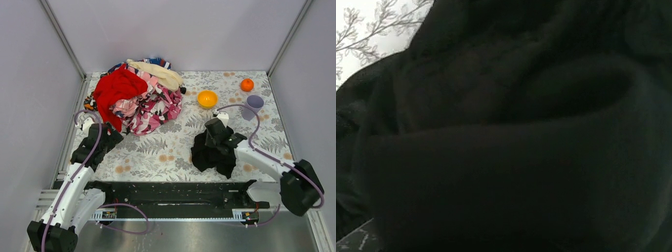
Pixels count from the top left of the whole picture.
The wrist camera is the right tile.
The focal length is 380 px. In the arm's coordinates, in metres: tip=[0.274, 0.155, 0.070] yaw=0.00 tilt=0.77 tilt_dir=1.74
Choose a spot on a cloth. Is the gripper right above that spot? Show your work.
Cloth: at (546, 103)
Going straight down, the gripper lands at: (447, 196)
Gap right in the image ≈ 0.036 m
Gap up in the image ≈ 0.035 m
Image right, in the arm's axes = (cos(yaw), sin(yaw)) = (cos(0.00), sin(0.00)) = (1.000, 0.000)
Image up, in the arm's axes = (-sin(yaw), cos(yaw)) = (0.000, 1.000)
Move = gap right · image right + gap up · image up = 0.036 · (1.000, 0.000) + 0.035 · (0.000, 1.000) = (0.036, 0.035) m
New position = tip + move = (0.274, 0.155) + (0.036, 0.035) = (0.310, 0.190) m
Distance to move = √(0.036² + 0.035²) = 0.050 m
Lined up (within 0.02 m)? 0.050 ≥ 0.02, so no
